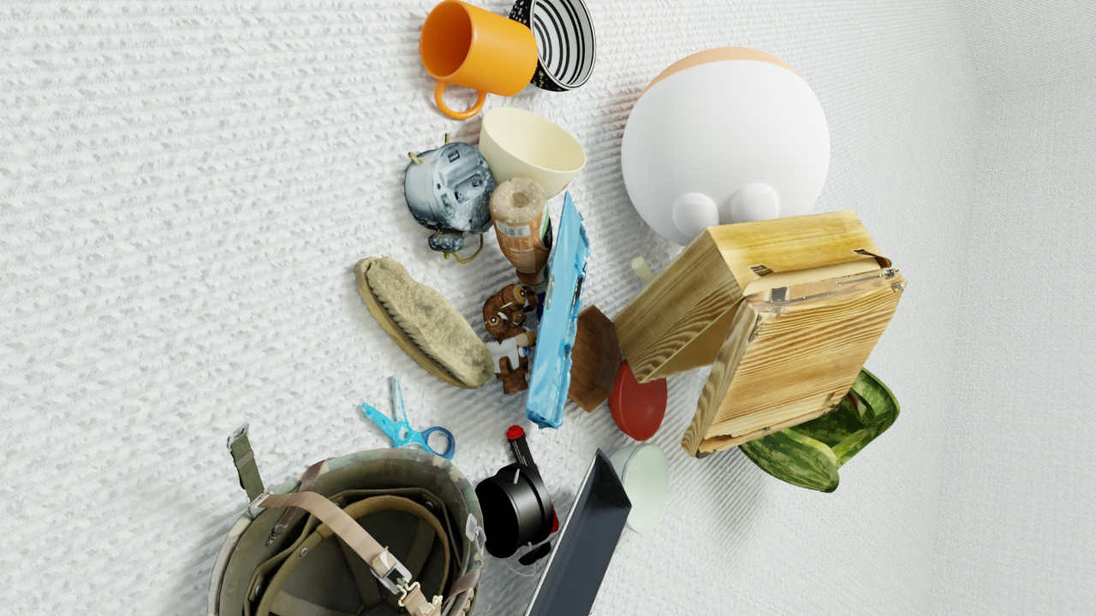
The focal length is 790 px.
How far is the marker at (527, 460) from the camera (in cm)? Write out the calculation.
Edges: (511, 425), (554, 533)
Actual span across the line of sight ≈ 13.5 cm
Apparent span = sqrt((554 - 511)^2 + (533 - 425)^2) = 116 px
Distance = focal length * actual span / apparent span = 790 * 13.5 / 116 = 91.9 cm
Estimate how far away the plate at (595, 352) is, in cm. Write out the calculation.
Edges: (598, 309), (588, 413)
Actual span across the line of sight ≈ 13.1 cm
Apparent span = sqrt((598 - 588)^2 + (413 - 309)^2) = 104 px
Distance = focal length * actual span / apparent span = 790 * 13.1 / 104 = 99.5 cm
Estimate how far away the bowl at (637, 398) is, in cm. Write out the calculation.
Edges: (660, 378), (638, 441)
Actual span across the line of sight ≈ 9.1 cm
Apparent span = sqrt((660 - 638)^2 + (441 - 378)^2) = 67 px
Distance = focal length * actual span / apparent span = 790 * 9.1 / 67 = 107.3 cm
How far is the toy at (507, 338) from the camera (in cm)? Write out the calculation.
Edges: (509, 284), (507, 394)
Actual span across the line of sight ≈ 12.0 cm
Apparent span = sqrt((509 - 507)^2 + (394 - 284)^2) = 110 px
Distance = focal length * actual span / apparent span = 790 * 12.0 / 110 = 86.2 cm
